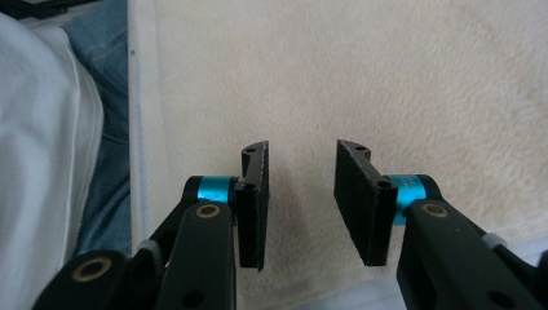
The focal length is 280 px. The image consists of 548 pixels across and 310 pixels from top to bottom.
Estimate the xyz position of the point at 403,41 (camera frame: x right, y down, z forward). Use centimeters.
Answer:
(8.1, -7.0, 17.4)

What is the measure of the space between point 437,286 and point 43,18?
1609 millimetres

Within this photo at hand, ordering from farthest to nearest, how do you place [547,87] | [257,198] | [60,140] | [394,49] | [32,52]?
1. [32,52]
2. [60,140]
3. [394,49]
4. [547,87]
5. [257,198]

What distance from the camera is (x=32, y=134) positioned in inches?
7.54

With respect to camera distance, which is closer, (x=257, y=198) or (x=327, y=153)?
(x=257, y=198)

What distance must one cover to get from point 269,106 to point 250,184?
10.9 centimetres

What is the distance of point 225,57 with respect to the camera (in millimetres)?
201

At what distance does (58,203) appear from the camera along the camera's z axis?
191 millimetres

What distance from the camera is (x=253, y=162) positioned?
0.092 metres

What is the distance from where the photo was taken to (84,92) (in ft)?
0.756

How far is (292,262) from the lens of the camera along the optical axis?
138 mm

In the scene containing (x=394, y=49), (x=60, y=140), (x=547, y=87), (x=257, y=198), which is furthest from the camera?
(x=60, y=140)

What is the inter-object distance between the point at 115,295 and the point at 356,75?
0.166 m

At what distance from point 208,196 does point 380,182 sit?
1.90 inches

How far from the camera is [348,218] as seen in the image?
3.62 inches

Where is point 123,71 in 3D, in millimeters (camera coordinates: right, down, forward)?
(-148, -82, 276)

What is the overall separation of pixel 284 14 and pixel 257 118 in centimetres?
8.2

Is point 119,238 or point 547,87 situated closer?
point 547,87

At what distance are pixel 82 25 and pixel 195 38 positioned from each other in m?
0.187

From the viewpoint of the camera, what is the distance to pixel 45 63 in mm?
230

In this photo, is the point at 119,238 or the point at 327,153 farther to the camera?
the point at 119,238

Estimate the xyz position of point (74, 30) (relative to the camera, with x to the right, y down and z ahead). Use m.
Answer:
(-0.213, -0.133, 0.298)

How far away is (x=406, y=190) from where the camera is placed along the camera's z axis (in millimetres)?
77
